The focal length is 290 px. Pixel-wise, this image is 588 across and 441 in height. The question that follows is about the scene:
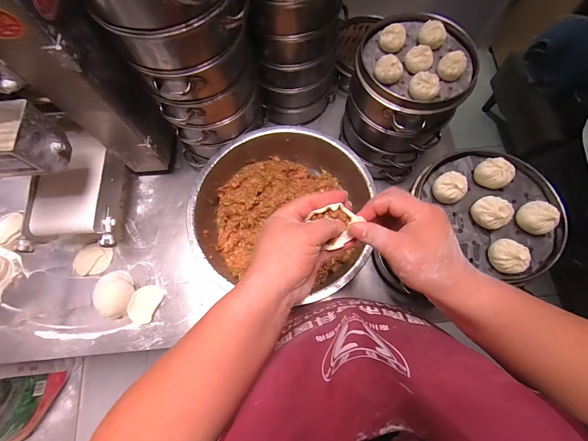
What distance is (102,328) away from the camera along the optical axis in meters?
0.605

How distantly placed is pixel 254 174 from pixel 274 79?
208mm

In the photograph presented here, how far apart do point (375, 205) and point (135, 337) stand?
55.2cm

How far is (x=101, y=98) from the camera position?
0.466 meters

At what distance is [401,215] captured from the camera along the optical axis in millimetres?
283

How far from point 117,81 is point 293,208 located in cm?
42.2

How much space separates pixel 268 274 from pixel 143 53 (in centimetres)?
37.5

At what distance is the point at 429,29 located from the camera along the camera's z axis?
474 mm

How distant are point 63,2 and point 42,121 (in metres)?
0.175

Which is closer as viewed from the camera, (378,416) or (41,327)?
(378,416)

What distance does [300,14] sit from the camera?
52.1cm

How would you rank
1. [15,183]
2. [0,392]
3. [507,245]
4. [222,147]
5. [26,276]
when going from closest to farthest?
[507,245]
[222,147]
[26,276]
[15,183]
[0,392]

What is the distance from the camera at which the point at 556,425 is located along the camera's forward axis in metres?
0.186

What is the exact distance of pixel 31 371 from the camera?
3.725ft

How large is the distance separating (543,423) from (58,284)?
2.622ft

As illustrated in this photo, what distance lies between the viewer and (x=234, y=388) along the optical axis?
26.2cm

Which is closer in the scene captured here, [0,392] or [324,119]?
[324,119]

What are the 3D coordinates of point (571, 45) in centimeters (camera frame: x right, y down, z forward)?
(118.4, -74.5, 124.2)

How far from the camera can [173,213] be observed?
666 millimetres

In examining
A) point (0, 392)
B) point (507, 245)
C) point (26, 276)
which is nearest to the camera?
point (507, 245)

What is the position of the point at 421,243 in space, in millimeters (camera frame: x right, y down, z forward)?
(116, 21, 264)

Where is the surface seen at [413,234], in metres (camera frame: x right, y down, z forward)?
(0.112, 0.013, 0.272)

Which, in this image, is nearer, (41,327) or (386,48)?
(386,48)
